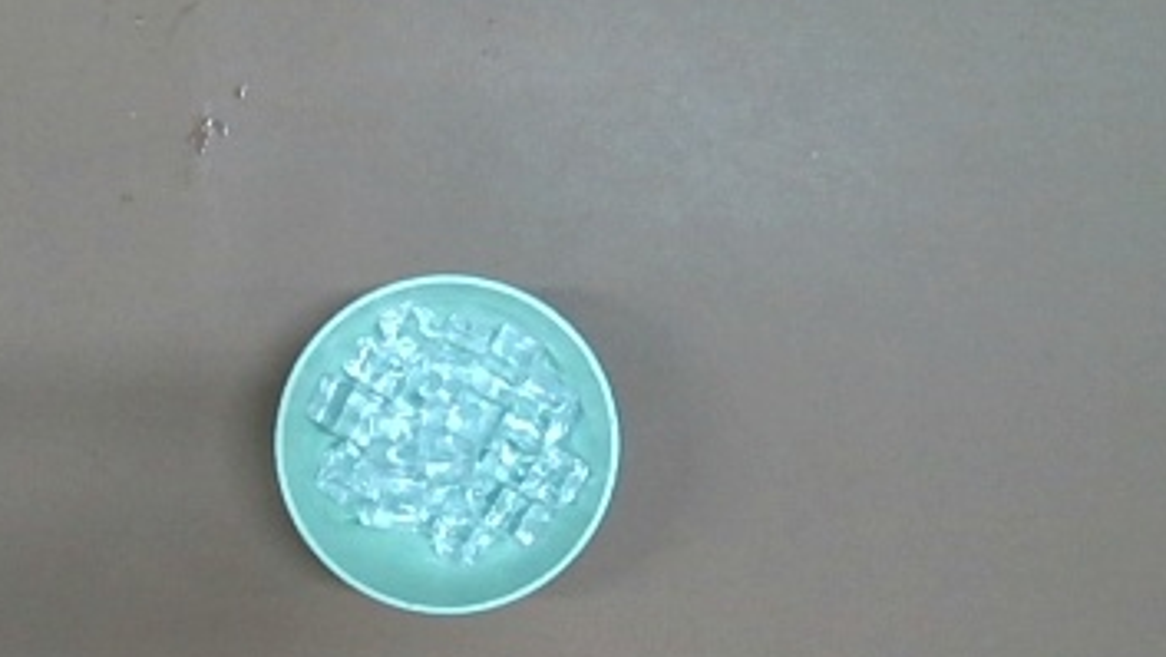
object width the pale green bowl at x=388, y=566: 5 in.
